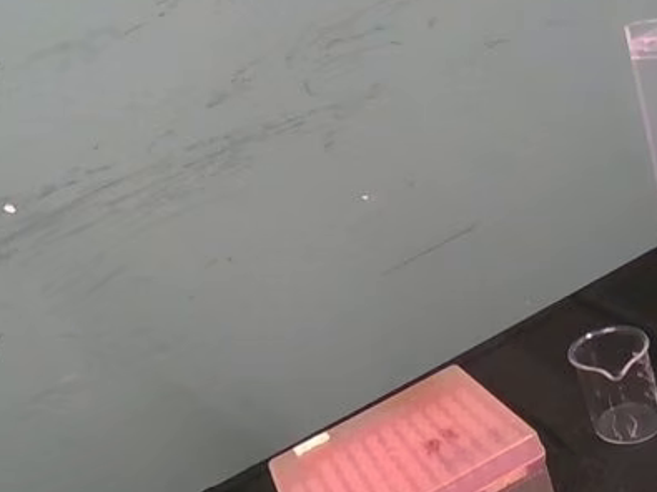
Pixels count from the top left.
If you stretched a string from the point at (168,305) straight to the point at (127,271), how long would it be?
A. 24.2 cm
B. 8.6 cm
C. 14.4 cm
D. 5.1 cm
D
Distance of the point at (218,437) relative to the point at (501,90)?
A. 47.1 cm
B. 6.3 cm
C. 12.4 cm
D. 24.1 cm
A
Quick sanity check: the point at (464,90) more than 30 cm out from the camera?
A. No
B. Yes
B
Estimate depth: the point at (501,90).
A. 69.2 cm
B. 40.8 cm
C. 117.4 cm
D. 24.1 cm
A
So how far away from us is the point at (127,271) in this picture?
A. 29.3 cm
B. 133.7 cm
C. 13.7 cm
D. 62.6 cm
D
Tell me the distance between the camera and the point at (381,88).
A. 16.7 cm
B. 65.5 cm
C. 33.1 cm
B
Distance of the point at (168,305) from the lens?
A. 35.6 cm
B. 64.6 cm
B
